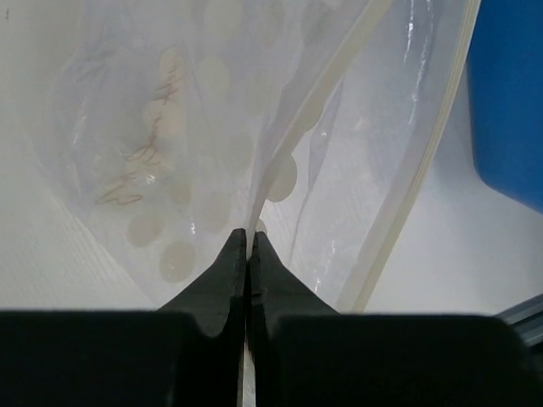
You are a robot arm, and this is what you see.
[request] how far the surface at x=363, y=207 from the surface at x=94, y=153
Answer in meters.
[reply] 0.224
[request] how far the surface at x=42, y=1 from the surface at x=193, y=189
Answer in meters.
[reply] 0.171
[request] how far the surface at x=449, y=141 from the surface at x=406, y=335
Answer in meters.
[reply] 0.366
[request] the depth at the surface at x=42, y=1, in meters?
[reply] 0.277
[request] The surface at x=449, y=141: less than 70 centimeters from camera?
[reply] Yes.
